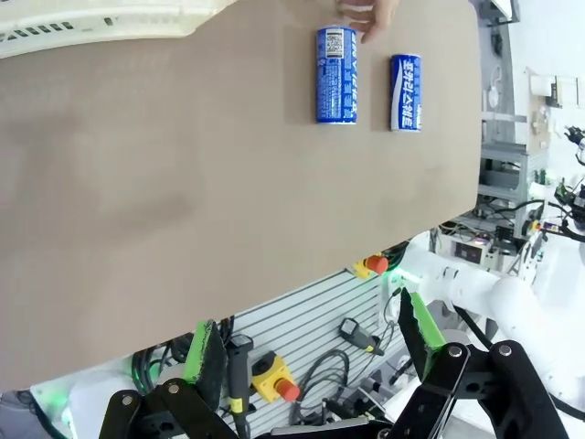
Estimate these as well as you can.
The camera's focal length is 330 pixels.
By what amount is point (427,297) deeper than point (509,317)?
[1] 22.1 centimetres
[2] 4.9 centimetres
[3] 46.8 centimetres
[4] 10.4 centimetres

1

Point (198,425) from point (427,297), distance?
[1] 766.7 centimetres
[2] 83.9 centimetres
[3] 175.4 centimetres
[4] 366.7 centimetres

2

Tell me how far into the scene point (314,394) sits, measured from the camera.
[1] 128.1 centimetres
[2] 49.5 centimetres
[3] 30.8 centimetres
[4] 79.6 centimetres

4

